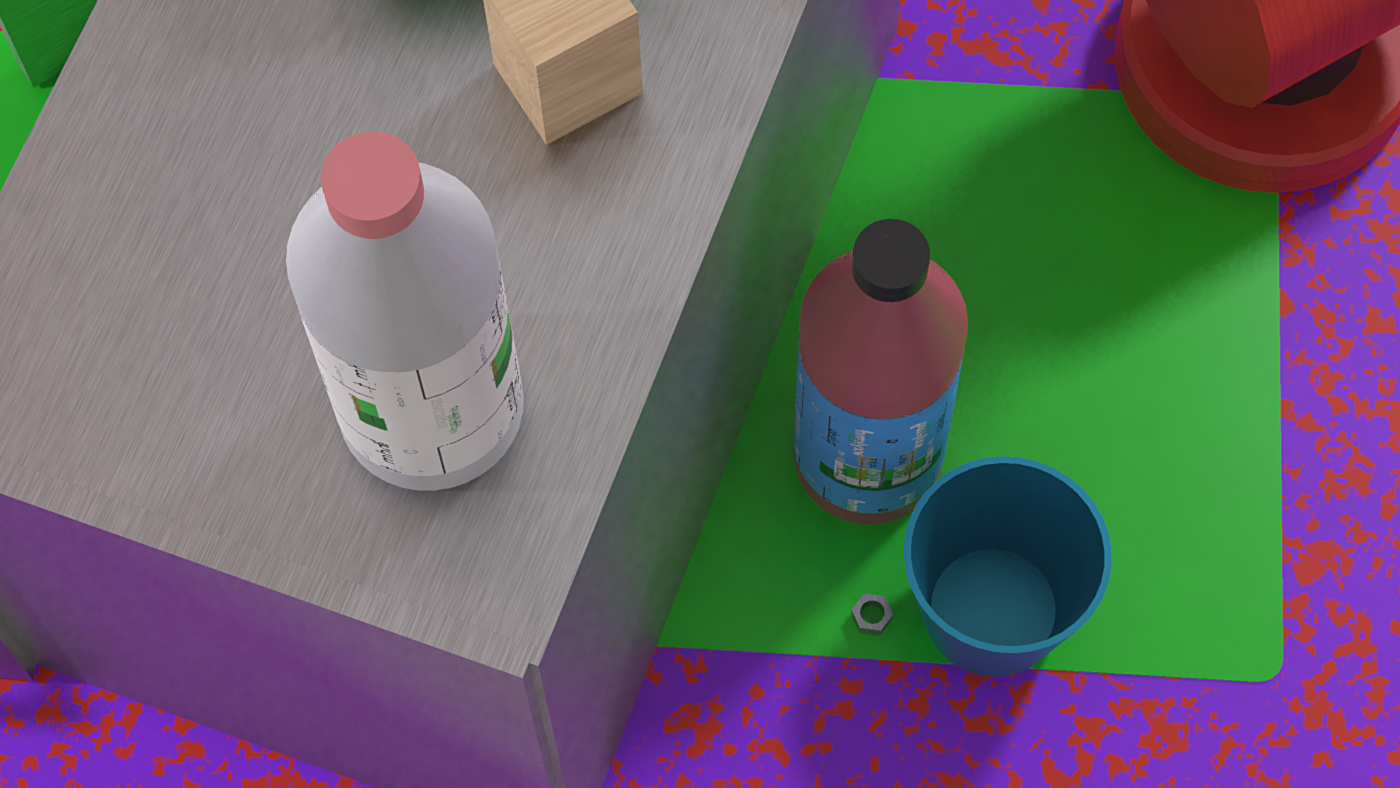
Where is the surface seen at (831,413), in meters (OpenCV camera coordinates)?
(0.055, 0.008, 1.194)

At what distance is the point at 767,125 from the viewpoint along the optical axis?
1101mm

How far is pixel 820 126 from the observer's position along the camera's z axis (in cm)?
124.6

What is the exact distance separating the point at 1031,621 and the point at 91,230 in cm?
46.0

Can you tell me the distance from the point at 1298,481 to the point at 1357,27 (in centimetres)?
20.8

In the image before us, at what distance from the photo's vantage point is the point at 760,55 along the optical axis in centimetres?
108.7

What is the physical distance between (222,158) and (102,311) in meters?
0.074

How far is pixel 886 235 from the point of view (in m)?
1.116

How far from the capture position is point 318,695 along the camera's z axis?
3.718 ft

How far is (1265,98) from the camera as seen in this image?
1271mm

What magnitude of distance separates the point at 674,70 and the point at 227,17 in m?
0.173

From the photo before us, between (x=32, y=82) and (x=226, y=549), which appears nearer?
(x=226, y=549)

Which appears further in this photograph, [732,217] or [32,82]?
[32,82]

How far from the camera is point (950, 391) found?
47.03 inches

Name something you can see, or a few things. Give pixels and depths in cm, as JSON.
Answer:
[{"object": "block", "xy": [566, 58], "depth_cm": 102.5}, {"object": "bottle", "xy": [877, 375], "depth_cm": 115.3}]

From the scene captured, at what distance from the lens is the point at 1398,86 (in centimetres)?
134.3

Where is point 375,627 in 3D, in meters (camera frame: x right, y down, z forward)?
(-0.114, 0.082, 1.004)

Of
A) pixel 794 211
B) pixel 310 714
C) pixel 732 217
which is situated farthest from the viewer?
pixel 794 211
